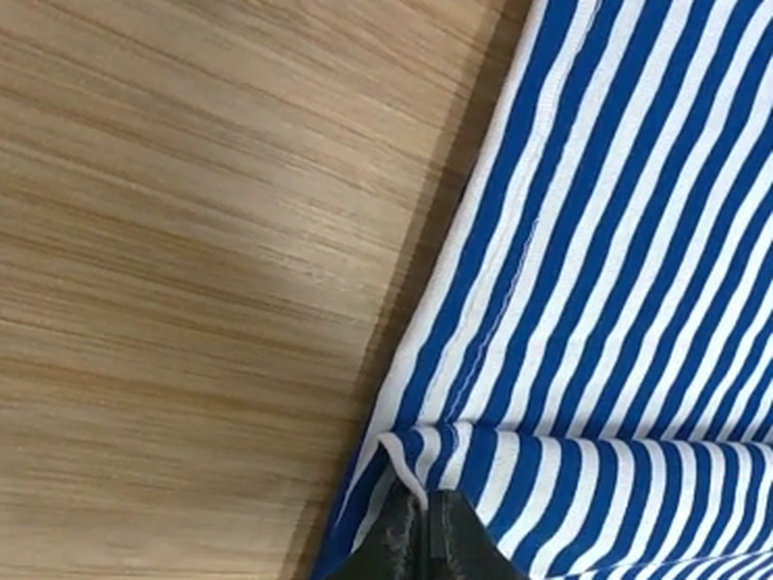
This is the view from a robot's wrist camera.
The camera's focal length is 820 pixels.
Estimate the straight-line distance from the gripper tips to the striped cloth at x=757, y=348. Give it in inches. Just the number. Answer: 3.4
